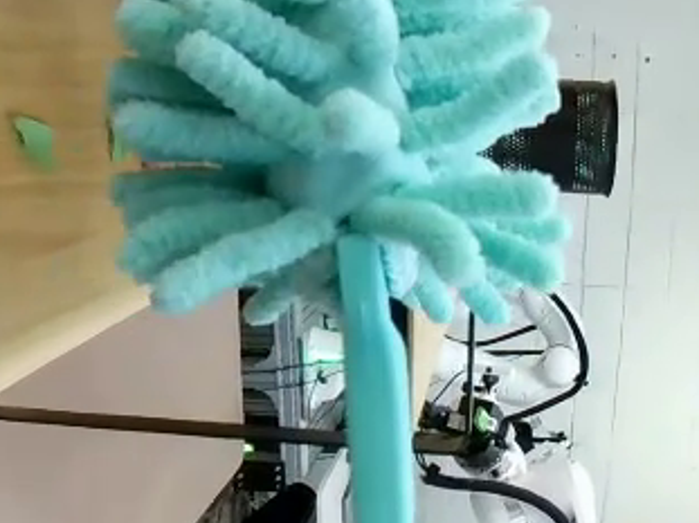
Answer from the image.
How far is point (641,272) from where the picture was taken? Roughly 3.69 metres.
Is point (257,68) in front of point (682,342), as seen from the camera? Yep.
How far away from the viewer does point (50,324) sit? Roughly 0.36 metres.
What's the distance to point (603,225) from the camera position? Roughly 3.71 metres.
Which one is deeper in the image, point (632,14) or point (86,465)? Point (632,14).
